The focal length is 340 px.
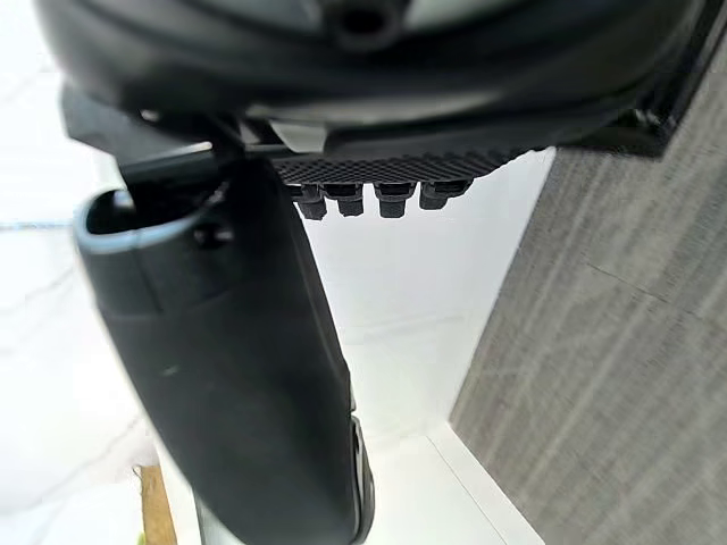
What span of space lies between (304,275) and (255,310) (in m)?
0.01

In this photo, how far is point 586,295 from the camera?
2.159 feet

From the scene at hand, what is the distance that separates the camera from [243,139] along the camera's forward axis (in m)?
0.06

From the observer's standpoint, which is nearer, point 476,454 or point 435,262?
point 435,262

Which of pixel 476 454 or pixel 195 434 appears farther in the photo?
pixel 476 454

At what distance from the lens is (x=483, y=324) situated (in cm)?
88.8

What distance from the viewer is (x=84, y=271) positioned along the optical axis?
0.05m

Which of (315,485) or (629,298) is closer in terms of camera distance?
(315,485)

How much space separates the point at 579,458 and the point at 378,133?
875mm

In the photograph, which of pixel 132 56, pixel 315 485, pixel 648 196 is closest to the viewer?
pixel 132 56

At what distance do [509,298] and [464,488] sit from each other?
512 millimetres

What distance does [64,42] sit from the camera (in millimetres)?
45

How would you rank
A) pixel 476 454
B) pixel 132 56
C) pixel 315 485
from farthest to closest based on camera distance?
1. pixel 476 454
2. pixel 315 485
3. pixel 132 56

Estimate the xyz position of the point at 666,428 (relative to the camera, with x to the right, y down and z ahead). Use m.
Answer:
(0.495, 0.246, 0.564)

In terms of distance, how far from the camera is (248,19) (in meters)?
0.04

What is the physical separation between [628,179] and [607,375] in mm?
352

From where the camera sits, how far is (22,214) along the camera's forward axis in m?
0.76

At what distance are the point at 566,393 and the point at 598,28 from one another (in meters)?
0.82

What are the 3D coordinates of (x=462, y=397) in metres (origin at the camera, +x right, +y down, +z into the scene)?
(0.275, 0.343, 1.000)

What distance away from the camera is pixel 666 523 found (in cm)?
57.3

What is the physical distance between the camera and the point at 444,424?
3.473ft

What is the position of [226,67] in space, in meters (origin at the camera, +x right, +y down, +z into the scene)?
(-0.018, -0.027, 0.044)

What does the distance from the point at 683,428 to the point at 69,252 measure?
1308 millimetres
